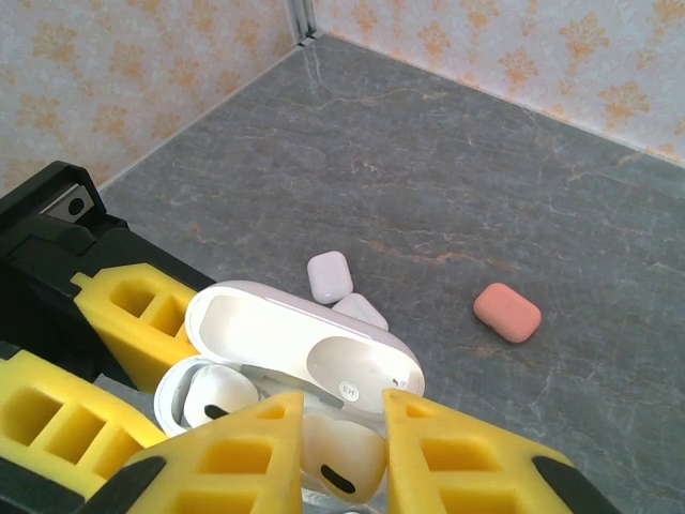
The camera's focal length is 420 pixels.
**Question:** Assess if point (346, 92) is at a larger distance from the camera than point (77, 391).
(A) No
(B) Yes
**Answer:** B

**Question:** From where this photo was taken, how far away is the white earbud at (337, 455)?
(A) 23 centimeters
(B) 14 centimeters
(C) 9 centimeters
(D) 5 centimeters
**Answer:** C

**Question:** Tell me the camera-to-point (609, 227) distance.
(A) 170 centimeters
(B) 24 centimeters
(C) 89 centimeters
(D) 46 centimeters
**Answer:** D

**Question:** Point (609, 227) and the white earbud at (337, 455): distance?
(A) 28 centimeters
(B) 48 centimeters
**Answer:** B

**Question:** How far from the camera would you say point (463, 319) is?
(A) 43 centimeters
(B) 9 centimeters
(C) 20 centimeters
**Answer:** A

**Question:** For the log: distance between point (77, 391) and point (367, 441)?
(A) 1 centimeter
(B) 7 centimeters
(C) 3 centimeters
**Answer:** B

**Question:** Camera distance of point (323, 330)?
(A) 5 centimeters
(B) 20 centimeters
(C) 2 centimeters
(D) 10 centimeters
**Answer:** D

